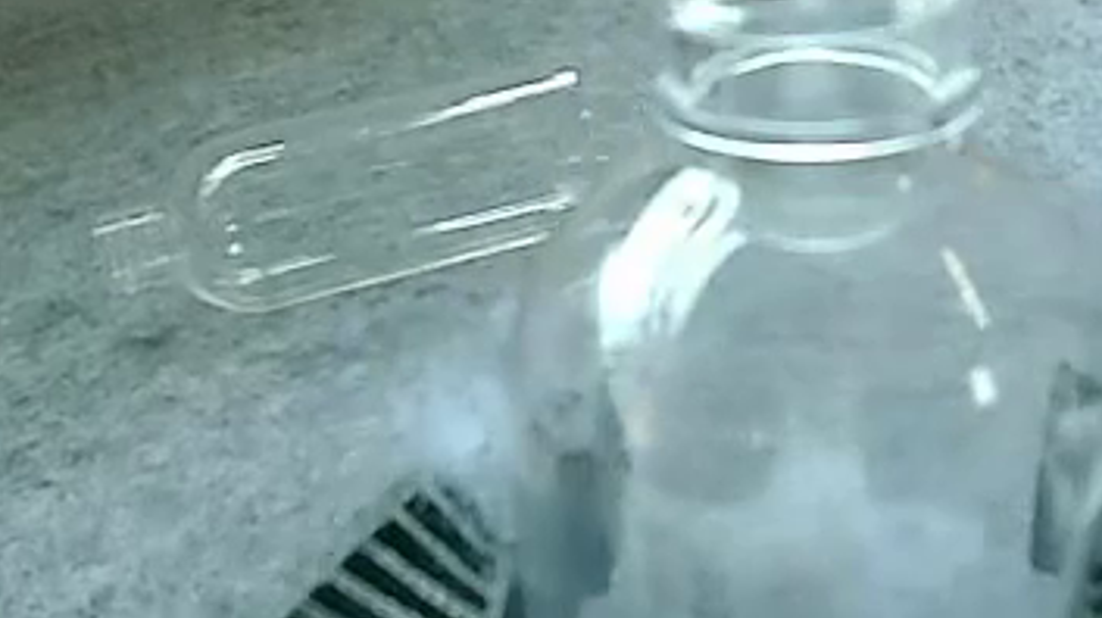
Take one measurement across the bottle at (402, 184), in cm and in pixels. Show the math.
Real size ≈ 12.8 cm
Endpoints: (103, 257), (607, 136)
Size in the image = √((607 - 103)² + (257 - 136)²) = 518 px
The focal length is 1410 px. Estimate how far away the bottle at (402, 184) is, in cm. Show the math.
Depth = focal length · real size / size in the image = 1410 · 12.8 / 518 = 34.8 cm
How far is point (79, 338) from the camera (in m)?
0.315
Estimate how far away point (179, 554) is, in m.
0.266
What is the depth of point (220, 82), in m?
0.402
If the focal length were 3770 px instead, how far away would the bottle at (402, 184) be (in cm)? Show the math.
Depth = focal length · real size / size in the image = 3770 · 12.8 / 518 = 93.2 cm
